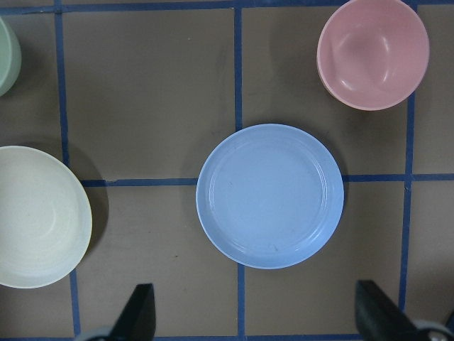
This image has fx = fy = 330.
Width across the blue plate, please.
20.5 centimeters

What's the distance to the blue plate from the camera position?
47.0 centimeters

